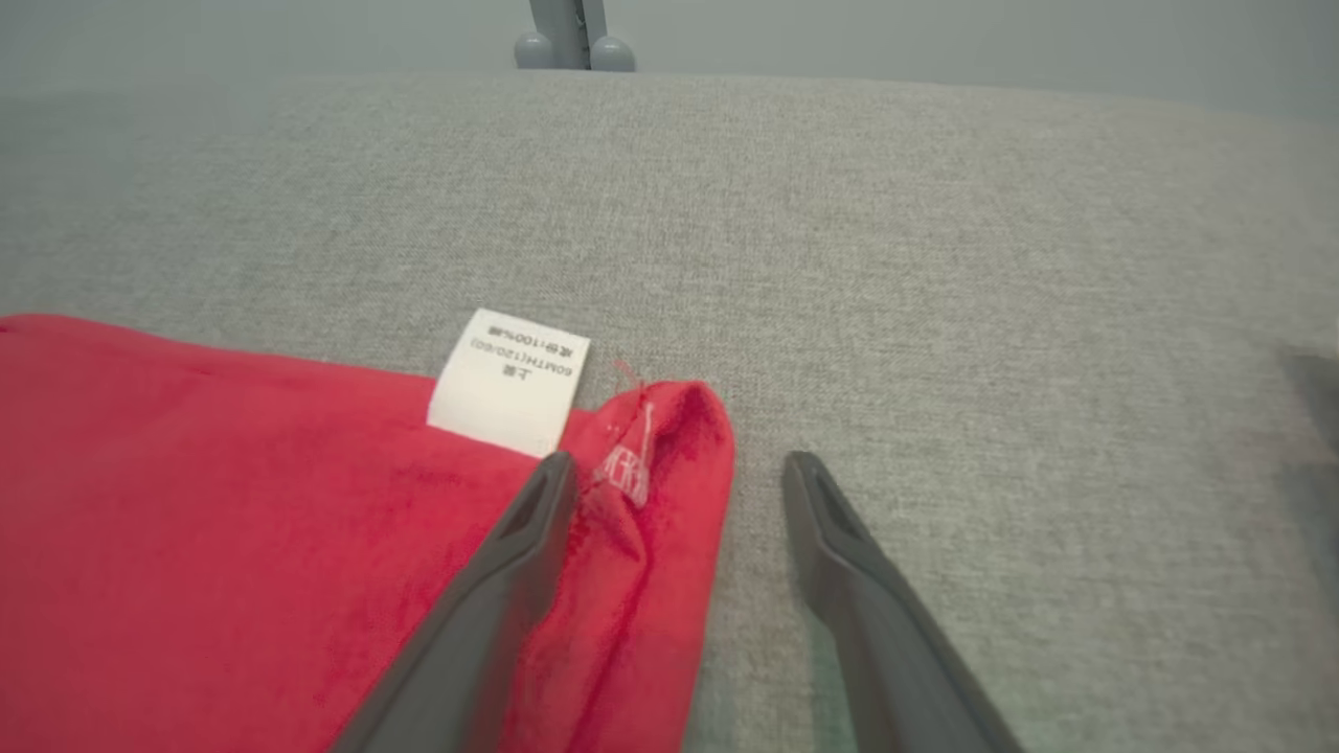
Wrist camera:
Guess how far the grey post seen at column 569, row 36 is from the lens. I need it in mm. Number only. 476
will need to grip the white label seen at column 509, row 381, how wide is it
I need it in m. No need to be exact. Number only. 0.03
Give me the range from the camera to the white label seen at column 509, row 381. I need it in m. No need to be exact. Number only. 0.11
